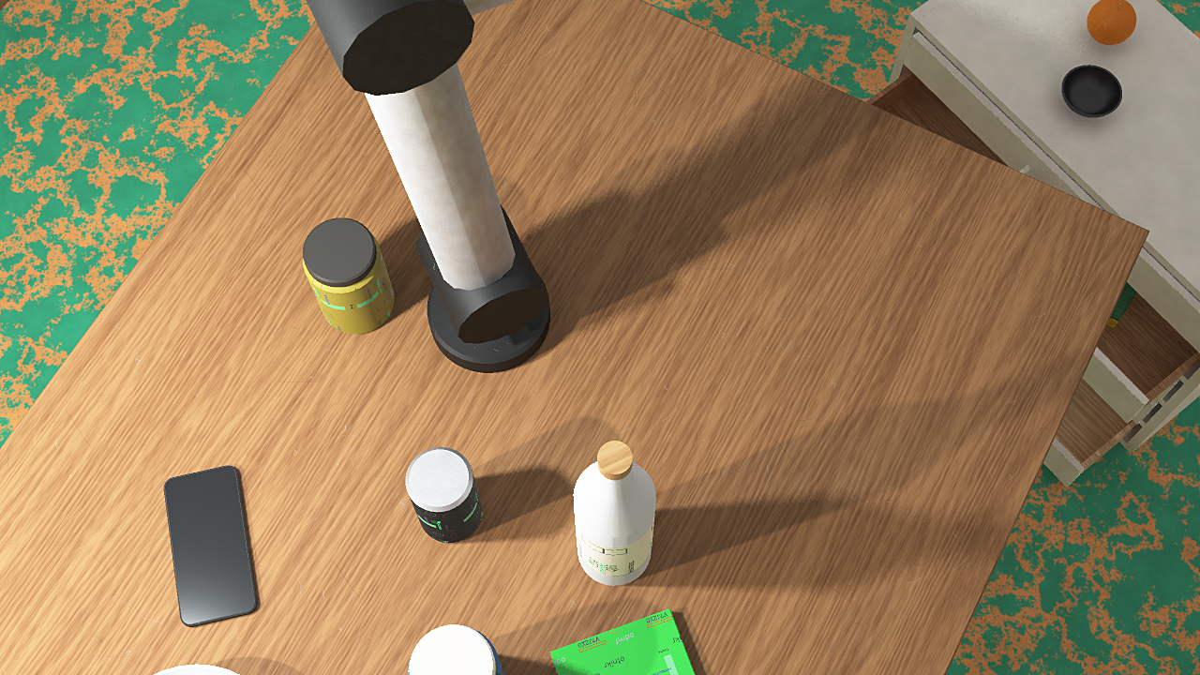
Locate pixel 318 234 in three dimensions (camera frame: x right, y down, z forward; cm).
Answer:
(-28.9, -10.5, 157.0)

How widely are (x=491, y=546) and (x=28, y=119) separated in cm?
157.0

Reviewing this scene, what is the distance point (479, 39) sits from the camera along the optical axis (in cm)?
181.9

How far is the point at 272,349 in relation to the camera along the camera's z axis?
1.67 meters

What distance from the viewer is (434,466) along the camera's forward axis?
4.871 ft

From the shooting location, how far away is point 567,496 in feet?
5.25

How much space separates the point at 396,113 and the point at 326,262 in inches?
15.82

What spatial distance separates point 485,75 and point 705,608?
2.226 feet

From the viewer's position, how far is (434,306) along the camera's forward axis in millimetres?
1646

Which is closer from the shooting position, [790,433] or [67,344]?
[790,433]

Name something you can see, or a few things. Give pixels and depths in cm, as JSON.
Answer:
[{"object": "phone", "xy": [210, 546], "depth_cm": 157.3}, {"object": "jar", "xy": [348, 276], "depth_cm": 155.2}]

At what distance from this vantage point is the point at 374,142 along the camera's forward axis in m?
1.76

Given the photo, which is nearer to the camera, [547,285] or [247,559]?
[247,559]

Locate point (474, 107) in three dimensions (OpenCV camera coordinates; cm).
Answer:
(-14.6, -26.8, 178.2)

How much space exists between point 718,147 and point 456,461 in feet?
1.69

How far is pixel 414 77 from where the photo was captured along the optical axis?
43.74 inches

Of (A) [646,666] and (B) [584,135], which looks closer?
(A) [646,666]

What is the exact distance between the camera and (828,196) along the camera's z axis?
1.73 m
